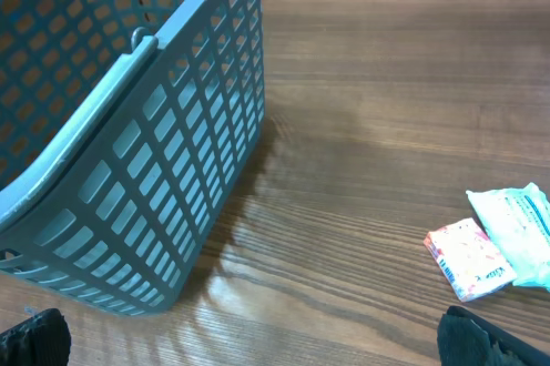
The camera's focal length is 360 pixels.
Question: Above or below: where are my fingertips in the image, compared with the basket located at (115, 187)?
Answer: below

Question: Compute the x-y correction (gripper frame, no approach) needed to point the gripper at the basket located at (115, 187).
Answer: 9.3 centimetres to the left; 2.6 centimetres down

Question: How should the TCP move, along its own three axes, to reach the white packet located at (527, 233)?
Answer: 27.4 centimetres to the right; 11.6 centimetres down; 23.9 centimetres forward

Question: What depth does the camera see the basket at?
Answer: approximately 23.9 centimetres

